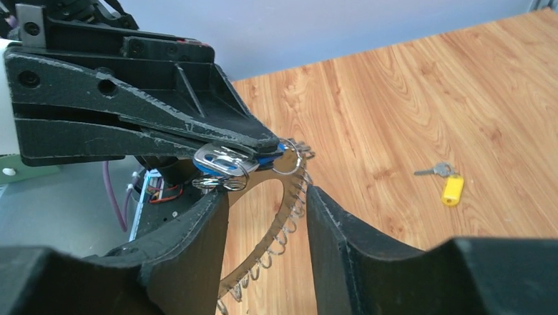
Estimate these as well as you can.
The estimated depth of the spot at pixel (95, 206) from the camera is 55.0 cm.
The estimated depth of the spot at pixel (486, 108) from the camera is 51.0 cm.
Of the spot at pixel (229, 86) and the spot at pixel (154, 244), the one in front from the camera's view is the spot at pixel (154, 244).
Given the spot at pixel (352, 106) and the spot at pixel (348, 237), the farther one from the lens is the spot at pixel (352, 106).
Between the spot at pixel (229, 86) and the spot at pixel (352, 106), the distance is 44.0 cm.
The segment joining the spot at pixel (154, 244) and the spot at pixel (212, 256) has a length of 3.4 cm.
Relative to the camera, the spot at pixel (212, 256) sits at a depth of 10.8 cm.
